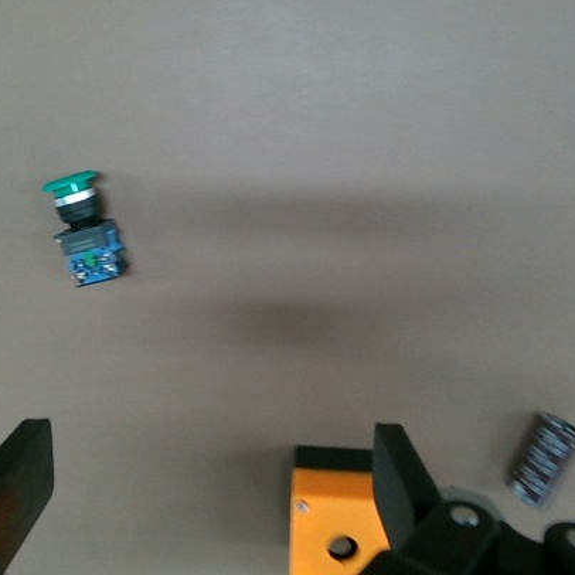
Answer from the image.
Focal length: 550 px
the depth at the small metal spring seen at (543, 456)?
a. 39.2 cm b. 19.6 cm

a

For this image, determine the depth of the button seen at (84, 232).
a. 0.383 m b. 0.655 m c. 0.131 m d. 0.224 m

a

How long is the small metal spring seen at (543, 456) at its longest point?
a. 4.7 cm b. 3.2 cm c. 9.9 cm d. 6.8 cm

d

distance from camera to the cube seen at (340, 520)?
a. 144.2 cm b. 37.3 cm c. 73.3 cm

b

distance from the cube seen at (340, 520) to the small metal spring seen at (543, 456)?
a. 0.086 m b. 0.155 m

b

